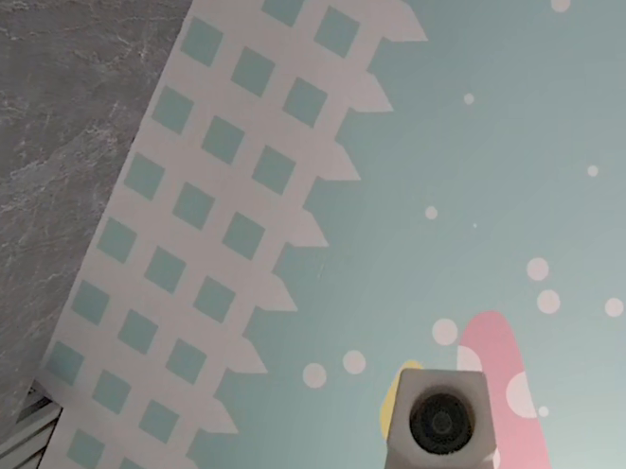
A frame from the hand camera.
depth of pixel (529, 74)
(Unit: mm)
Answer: 485 mm
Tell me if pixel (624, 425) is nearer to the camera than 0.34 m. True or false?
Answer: false
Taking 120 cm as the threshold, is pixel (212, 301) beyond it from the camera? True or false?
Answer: false
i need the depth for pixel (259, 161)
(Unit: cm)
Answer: 55.7 cm
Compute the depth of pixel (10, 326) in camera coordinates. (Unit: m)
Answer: 0.497 m
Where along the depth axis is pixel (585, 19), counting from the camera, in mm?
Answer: 468 mm
